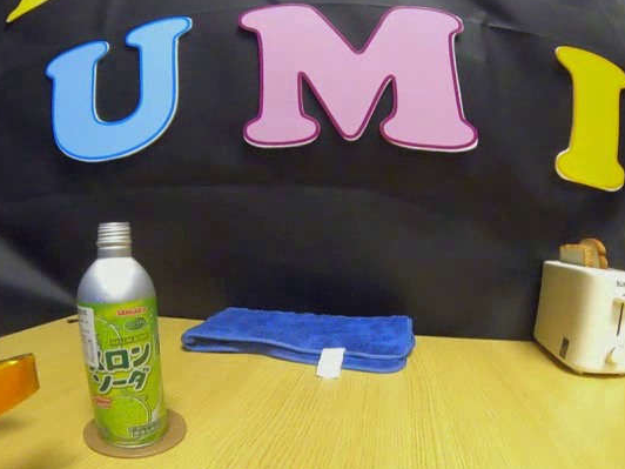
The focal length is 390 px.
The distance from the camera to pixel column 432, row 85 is 57.8 centimetres.
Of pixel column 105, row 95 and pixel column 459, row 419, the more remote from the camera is pixel column 105, row 95.
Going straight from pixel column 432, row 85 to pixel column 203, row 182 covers 44.7 centimetres.
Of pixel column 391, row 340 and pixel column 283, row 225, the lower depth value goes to pixel column 391, row 340.
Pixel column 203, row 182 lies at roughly 66.1 centimetres from the camera.
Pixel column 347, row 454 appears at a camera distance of 26.2 centimetres.
